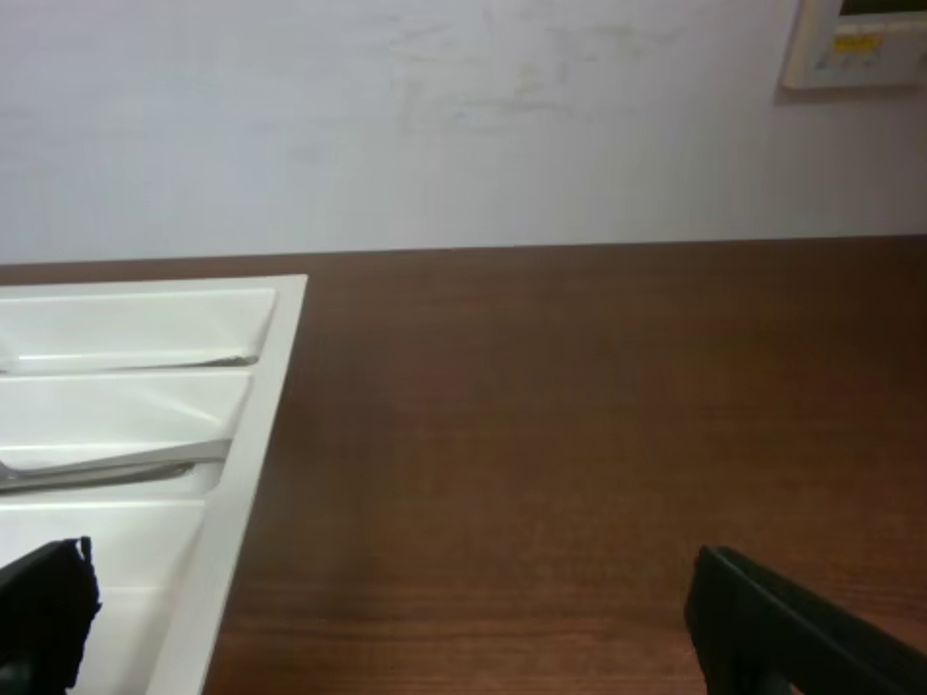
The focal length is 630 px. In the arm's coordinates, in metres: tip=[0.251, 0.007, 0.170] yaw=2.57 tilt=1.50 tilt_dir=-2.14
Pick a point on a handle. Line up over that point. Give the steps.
Handle: at (155, 472)
Where the gripper would land: below the image
Offset right in the image ≈ -0.157 m
Offset up in the image ≈ 0.227 m
Image right, in the arm's axes = (cos(yaw), sin(yaw)) = (cos(2.57), sin(2.57)) = (-0.841, 0.541)
Image up, in the arm's axes = (-sin(yaw), cos(yaw)) = (-0.541, -0.841)
Move = offset right × image right + offset up × image up = -0.157 × (-0.841, 0.541) + 0.227 × (-0.541, -0.841) = (0.009, -0.276) m
Goal = tip + move = (0.251, 0.007) + (0.009, -0.276) = (0.260, -0.269) m
Length of the move = √(0.009² + (-0.276)²) = 0.276 m
Lined up before the move (within 0.02 m)? 0.276 ≥ 0.02, so no
